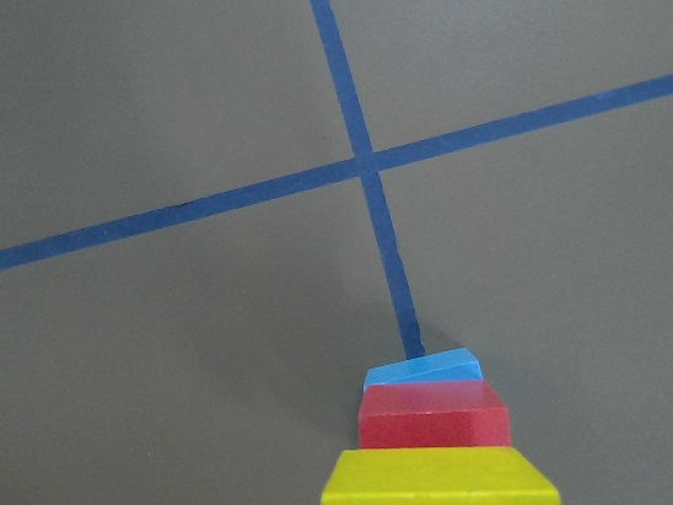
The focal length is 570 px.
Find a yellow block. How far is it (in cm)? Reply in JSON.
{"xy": [419, 489], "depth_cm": 13.5}
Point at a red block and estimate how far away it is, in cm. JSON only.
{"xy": [421, 413], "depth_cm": 19.2}
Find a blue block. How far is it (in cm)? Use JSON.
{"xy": [448, 366], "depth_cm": 24.0}
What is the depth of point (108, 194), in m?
0.289
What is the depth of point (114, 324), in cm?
28.6
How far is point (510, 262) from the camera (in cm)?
28.5
